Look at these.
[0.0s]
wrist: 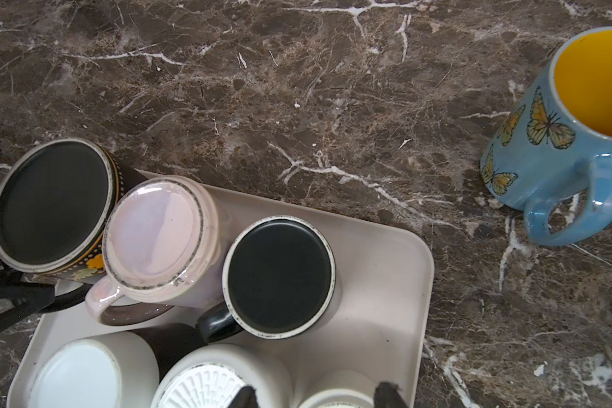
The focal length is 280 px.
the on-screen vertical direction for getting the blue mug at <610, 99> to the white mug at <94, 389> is down
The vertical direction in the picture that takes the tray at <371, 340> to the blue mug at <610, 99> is up.
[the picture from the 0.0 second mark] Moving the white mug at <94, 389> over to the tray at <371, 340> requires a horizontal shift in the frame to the right.
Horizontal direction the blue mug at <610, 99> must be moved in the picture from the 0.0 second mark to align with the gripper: left.
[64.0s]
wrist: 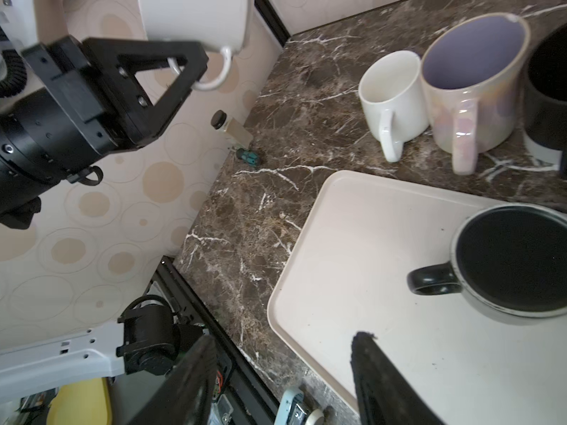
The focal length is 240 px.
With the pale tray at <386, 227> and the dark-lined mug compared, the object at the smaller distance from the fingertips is the dark-lined mug.
